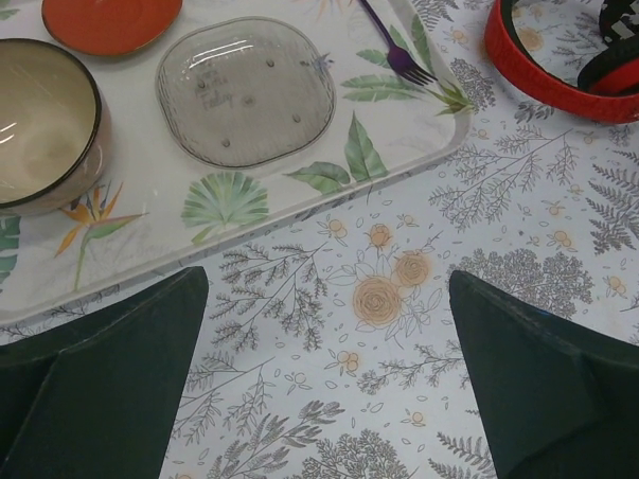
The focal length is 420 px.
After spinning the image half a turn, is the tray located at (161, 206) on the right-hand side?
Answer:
yes
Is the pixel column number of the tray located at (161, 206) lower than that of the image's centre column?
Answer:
yes
